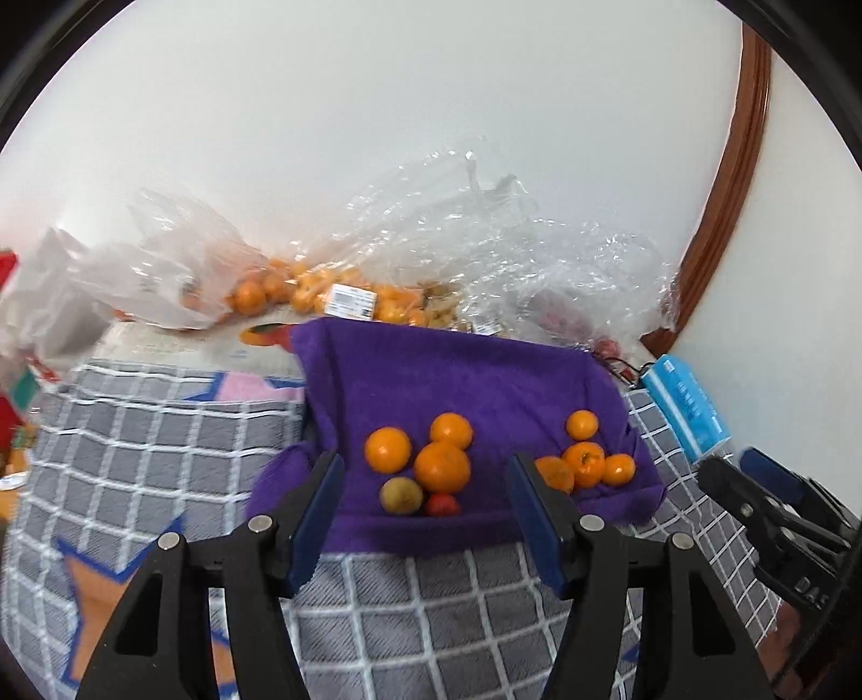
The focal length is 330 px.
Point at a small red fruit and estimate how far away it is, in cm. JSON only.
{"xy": [441, 504], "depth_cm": 21.3}
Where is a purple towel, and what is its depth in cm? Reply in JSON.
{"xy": [369, 375], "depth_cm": 31.5}
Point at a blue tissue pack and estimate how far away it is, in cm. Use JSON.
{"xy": [672, 385], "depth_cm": 36.9}
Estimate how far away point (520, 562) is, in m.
0.21
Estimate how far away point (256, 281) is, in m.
0.35
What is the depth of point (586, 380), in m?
0.37
